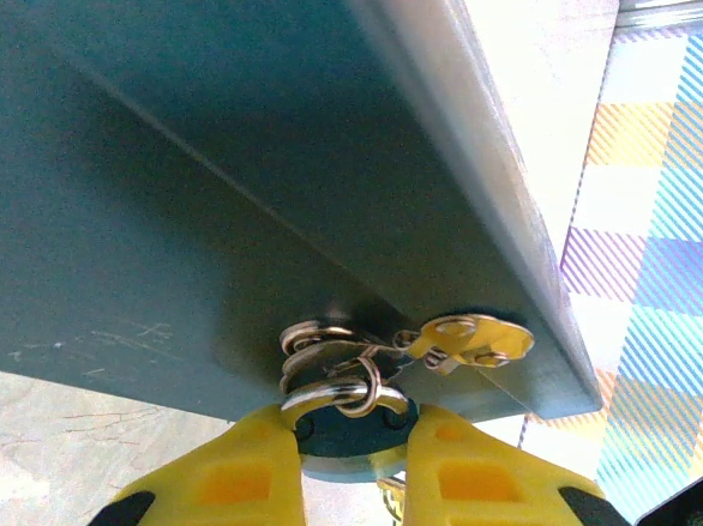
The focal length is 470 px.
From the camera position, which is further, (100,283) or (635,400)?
(635,400)

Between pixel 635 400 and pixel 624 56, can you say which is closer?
pixel 635 400

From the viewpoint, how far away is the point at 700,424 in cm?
52.1

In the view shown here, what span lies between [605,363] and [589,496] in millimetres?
604

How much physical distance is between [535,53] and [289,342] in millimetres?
398

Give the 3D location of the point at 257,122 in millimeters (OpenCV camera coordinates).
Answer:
(-8, -12, 40)

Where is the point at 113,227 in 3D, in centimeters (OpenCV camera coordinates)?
(-2.7, -0.4, 5.4)

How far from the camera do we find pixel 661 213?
58.1 centimetres

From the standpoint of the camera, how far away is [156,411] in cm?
16.4

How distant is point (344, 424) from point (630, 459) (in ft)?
1.984

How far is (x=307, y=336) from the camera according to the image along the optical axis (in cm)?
7.8

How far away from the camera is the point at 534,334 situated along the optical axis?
0.248ft

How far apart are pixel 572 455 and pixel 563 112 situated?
415 mm

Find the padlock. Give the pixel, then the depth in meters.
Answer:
[334,434], 0.085 meters

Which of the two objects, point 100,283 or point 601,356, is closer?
point 100,283

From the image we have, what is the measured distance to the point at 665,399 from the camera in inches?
21.38

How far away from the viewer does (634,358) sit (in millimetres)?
569

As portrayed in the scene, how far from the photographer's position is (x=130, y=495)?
6.2 cm
